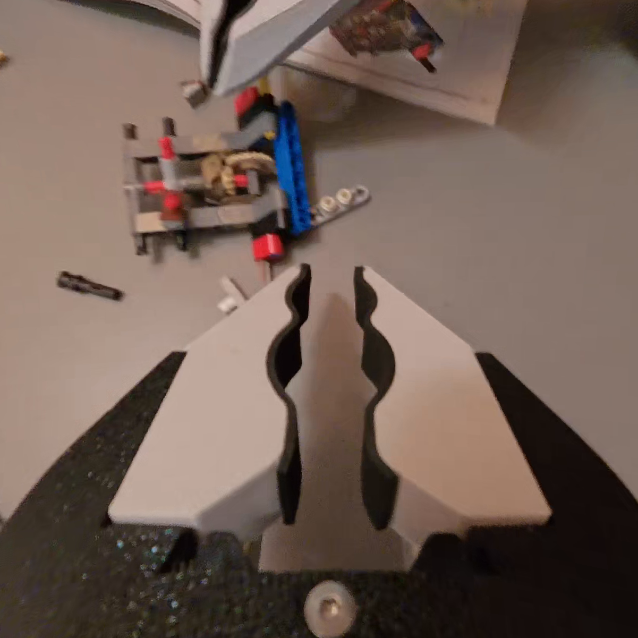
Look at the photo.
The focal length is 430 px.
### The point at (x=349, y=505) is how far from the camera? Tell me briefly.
Its depth is about 0.162 m.

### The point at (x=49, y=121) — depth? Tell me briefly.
Its depth is about 0.205 m.

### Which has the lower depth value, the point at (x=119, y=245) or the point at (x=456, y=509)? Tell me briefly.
The point at (x=456, y=509).

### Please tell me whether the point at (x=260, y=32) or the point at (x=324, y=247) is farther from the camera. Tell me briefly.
The point at (x=324, y=247) lies farther out.

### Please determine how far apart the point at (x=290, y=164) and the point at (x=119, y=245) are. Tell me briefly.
Estimated: 0.083 m.

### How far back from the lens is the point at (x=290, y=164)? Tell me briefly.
Roughly 0.175 m.

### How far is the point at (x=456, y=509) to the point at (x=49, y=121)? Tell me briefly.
It comes to 0.236 m.

